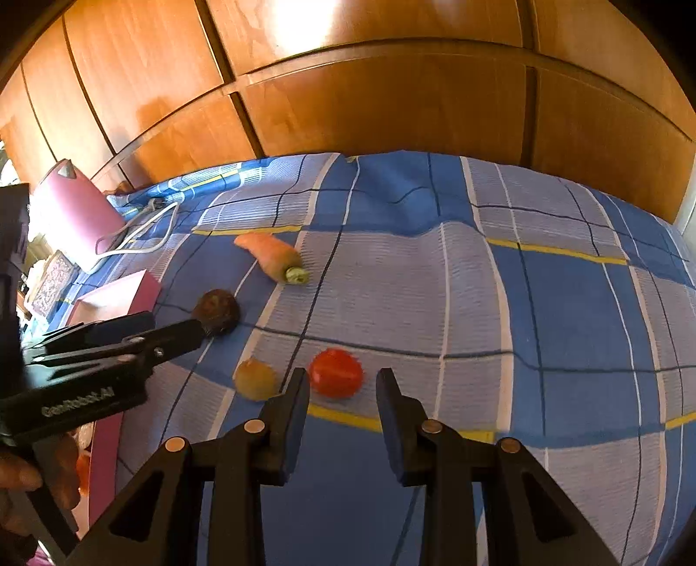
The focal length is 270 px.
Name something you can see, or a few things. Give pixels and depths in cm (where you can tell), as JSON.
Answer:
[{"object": "blue checked sheet", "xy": [435, 279], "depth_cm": 18.0}, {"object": "pink kettle", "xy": [72, 204]}]

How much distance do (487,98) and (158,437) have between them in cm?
46.5

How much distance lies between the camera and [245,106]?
0.952 feet

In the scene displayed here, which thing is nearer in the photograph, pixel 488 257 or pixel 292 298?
pixel 488 257

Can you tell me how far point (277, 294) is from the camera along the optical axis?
211mm

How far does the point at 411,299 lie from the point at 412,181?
0.136m

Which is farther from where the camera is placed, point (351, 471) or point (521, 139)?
point (521, 139)

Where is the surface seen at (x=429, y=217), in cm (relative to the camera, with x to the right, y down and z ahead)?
(7.3, -7.2, 20.6)

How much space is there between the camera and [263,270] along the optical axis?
21.5cm

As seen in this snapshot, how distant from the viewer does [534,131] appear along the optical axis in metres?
0.216

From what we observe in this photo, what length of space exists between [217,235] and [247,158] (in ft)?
0.567

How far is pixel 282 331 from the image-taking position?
0.189m

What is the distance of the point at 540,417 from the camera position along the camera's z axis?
0.366 feet

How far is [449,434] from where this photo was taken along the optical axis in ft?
0.242

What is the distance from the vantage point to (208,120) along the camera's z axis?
308mm

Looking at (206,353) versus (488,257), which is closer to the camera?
(488,257)

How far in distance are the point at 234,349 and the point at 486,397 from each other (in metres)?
0.171

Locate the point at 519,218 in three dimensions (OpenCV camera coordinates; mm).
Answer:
(163, -78, 197)
